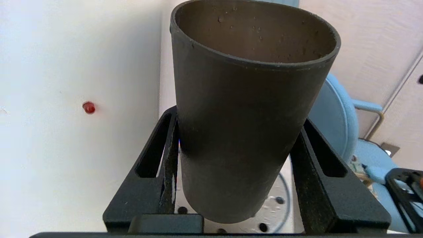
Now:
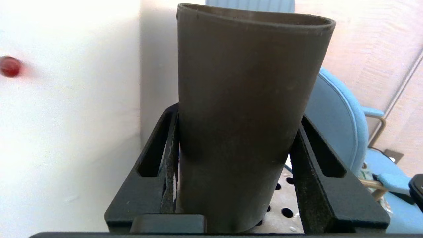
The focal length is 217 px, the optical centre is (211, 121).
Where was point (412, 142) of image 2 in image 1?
[409, 136]
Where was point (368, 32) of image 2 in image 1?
[371, 27]
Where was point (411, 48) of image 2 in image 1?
[413, 44]
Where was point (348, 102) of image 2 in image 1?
[341, 101]
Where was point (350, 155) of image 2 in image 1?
[341, 149]
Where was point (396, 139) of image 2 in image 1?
[393, 133]
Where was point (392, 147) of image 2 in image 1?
[388, 141]
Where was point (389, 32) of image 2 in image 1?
[392, 28]
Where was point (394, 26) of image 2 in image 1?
[397, 22]
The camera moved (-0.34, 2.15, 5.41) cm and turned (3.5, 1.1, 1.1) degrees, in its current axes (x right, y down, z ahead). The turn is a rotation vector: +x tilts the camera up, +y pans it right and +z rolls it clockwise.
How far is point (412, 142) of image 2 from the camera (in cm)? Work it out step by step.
Same point in image 1: (409, 136)
Lens distortion: small
Corrected for the turn = (409, 136) rotated by (-3.5, -1.1, -1.1) degrees = (403, 145)
Disparity in x = 403 − 412 = -9 px, too small to triangulate
Depth ≈ 118.8 cm
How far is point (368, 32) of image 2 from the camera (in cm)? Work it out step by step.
Same point in image 1: (371, 27)
Lens distortion: small
Corrected for the turn = (371, 27) rotated by (-3.5, -1.1, -1.1) degrees = (359, 41)
Disparity in x = 359 − 368 = -9 px, too small to triangulate
Depth ≈ 99.5 cm
